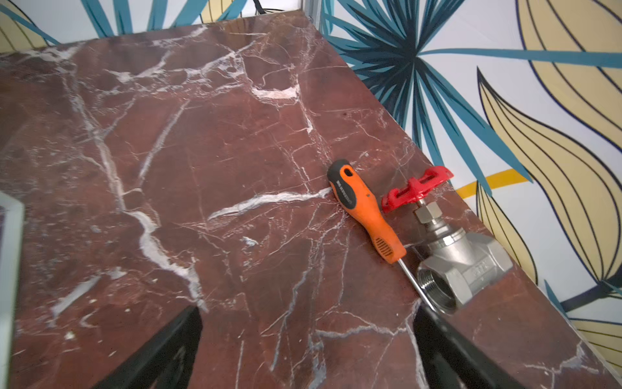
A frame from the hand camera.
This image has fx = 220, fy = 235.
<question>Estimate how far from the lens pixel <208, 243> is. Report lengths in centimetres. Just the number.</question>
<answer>19.6</answer>
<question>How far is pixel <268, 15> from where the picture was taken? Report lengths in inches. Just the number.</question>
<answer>15.6</answer>
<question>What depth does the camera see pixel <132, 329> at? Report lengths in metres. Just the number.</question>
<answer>0.162</answer>
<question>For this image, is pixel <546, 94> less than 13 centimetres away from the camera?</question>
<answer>no</answer>
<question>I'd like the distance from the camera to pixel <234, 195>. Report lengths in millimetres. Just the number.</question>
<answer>221</answer>
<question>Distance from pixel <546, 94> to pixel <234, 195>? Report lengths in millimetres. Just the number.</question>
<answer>296</answer>
